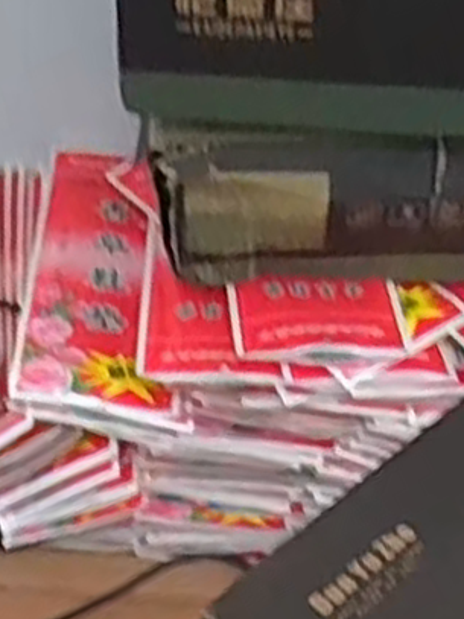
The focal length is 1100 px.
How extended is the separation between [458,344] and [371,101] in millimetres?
182

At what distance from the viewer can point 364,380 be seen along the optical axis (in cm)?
74.6

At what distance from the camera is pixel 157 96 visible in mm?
699

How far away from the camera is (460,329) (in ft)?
2.557

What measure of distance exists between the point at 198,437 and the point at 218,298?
0.099 meters

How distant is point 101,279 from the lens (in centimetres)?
85.0

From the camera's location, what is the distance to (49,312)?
2.664 ft

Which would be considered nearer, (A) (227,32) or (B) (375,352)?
(A) (227,32)

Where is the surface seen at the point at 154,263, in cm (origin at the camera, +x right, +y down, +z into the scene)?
(-5.7, -3.3, 82.4)

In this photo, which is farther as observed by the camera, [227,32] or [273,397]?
[273,397]

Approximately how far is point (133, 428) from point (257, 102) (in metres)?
0.239

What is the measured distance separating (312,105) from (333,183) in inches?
2.00

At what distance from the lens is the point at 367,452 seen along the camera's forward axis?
785 millimetres

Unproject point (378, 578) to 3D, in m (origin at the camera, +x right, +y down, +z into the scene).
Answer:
(0.064, 0.118, 0.472)

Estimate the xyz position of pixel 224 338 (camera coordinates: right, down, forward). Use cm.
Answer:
(-0.5, 2.0, 75.6)

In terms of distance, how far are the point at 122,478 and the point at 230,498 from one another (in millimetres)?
86

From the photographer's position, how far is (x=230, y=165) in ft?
2.360

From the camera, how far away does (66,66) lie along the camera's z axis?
940 millimetres

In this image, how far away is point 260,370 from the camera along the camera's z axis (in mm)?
744

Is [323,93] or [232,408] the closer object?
[323,93]

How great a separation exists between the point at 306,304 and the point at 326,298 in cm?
1.6
